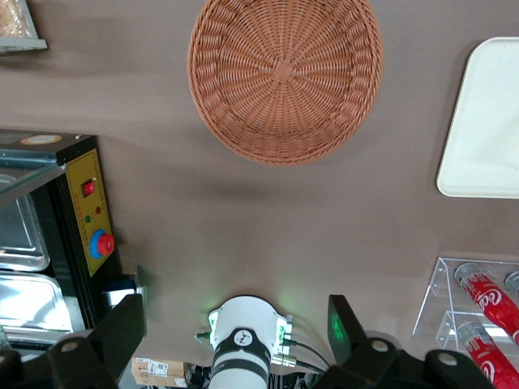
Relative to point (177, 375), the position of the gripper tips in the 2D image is higher.
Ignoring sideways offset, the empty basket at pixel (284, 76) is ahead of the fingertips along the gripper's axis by 389 millimeters.
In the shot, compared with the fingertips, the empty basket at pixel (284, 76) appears higher.
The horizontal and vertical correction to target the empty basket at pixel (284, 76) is 51 millimeters to the right and 191 millimeters up.
